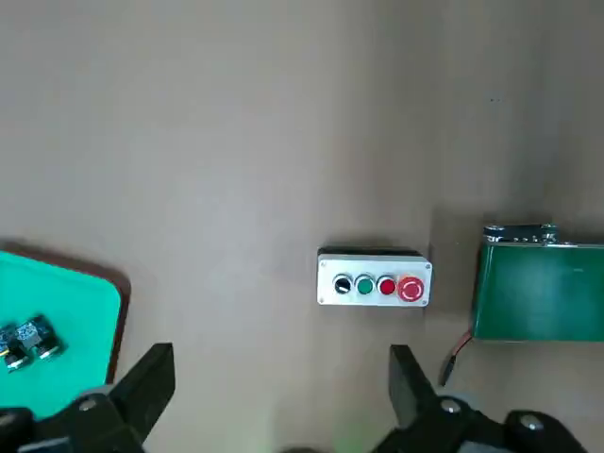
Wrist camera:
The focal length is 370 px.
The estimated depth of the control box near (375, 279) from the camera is 54.9 centimeters.
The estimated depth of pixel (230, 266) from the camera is 62.0 centimeters.
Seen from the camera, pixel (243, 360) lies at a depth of 65.7 centimeters.
